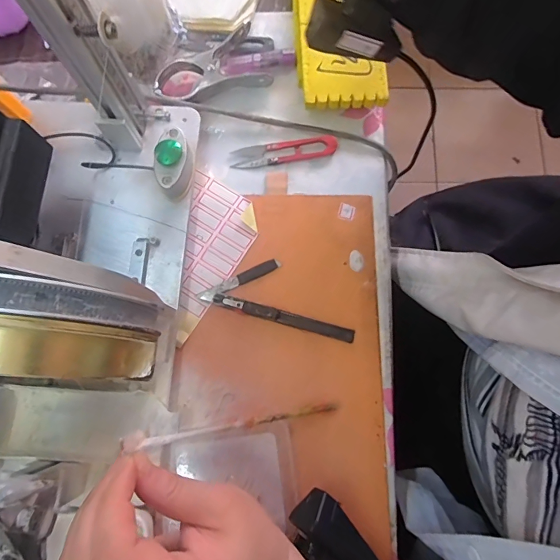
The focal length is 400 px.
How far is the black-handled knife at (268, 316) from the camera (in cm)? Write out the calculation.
Opposite edges: (202, 297), (353, 340)
Real size parallel to the image plane ≈ 14.0 cm
Size in pixels = √((353 − 202)² + (340 − 297)²) = 157 px
Depth = focal length × real size / size in pixels = 400 × 14.0 / 157 = 35.7 cm
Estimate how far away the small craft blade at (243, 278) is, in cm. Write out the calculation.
Opposite edges: (200, 299), (279, 261)
Real size parallel to the image plane ≈ 7.9 cm
Size in pixels = √((279 − 200)² + (299 − 261)²) = 88 px
Depth = focal length × real size / size in pixels = 400 × 7.9 / 88 = 35.9 cm
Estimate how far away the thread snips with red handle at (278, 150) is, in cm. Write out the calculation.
Opposite edges: (232, 160), (338, 143)
Real size parallel to the image plane ≈ 10.5 cm
Size in pixels = √((338 − 232)² + (160 − 143)²) = 107 px
Depth = focal length × real size / size in pixels = 400 × 10.5 / 107 = 39.3 cm
